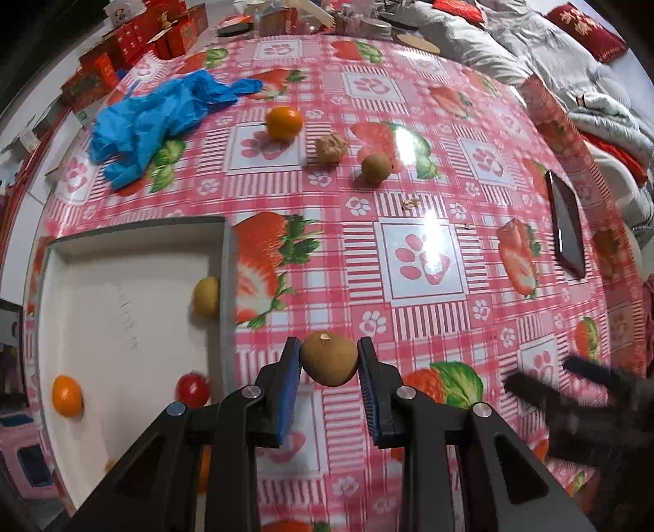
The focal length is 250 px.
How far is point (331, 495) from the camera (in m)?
0.14
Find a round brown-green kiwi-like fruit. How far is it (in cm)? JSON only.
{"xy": [329, 358], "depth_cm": 10.4}
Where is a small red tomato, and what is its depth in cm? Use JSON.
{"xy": [192, 390], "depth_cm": 12.8}
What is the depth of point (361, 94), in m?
0.24
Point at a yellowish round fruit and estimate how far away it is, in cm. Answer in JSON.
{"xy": [205, 295], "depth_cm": 14.1}
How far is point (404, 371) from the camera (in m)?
0.17
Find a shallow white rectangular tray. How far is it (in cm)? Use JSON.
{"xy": [123, 303], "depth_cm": 15.1}
